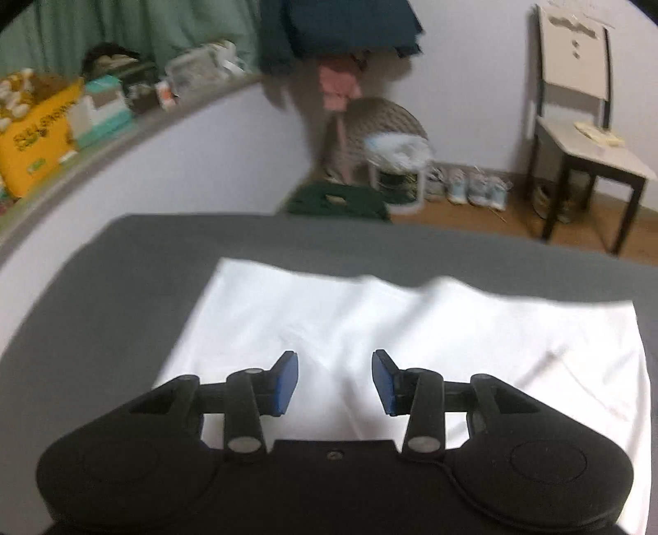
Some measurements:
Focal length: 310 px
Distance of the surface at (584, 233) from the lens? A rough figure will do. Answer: 39 in
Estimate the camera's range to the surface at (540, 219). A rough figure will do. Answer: 43 in
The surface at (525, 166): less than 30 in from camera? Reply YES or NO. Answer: NO
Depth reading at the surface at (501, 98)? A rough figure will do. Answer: 40 in
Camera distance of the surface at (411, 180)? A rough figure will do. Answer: 42 in
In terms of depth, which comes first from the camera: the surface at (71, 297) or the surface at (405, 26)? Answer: The surface at (71, 297)
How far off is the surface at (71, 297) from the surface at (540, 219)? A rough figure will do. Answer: 59 in
